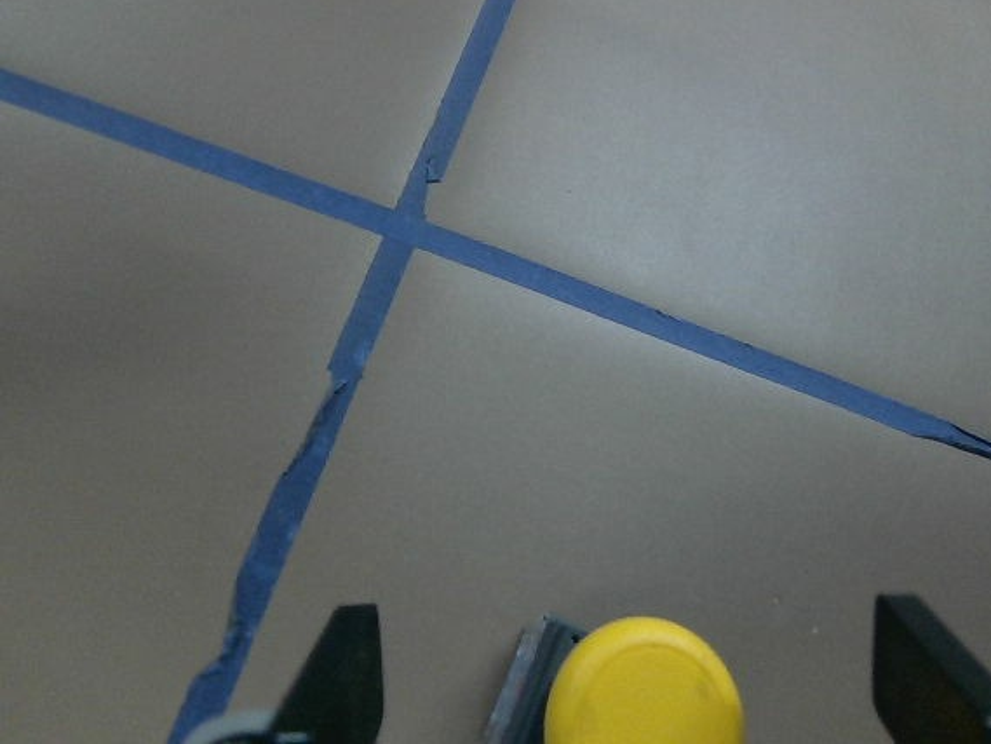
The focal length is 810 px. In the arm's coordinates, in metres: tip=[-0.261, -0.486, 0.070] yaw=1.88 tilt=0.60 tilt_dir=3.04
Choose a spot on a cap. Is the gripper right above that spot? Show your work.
Cap: pixel (629, 678)
Going straight down, the gripper lands at: (620, 617)
Gap right in the picture ≈ -0.001 m
Gap up in the picture ≈ -0.011 m
Picture right, in the arm's axes = (cos(yaw), sin(yaw)) = (cos(1.88), sin(1.88)) = (-0.304, 0.953)
Picture up, in the arm's axes = (-sin(yaw), cos(yaw)) = (-0.953, -0.304)
Move = gap right × picture right + gap up × picture up = -0.001 × (-0.304, 0.953) + (-0.011) × (-0.953, -0.304) = (0.011, 0.002) m
Goal = tip + move = (-0.261, -0.486) + (0.011, 0.002) = (-0.250, -0.484) m
Distance to move = √(0.011² + 0.002²) = 0.011 m
Lined up (within 0.02 m)? 0.011 < 0.02, so yes
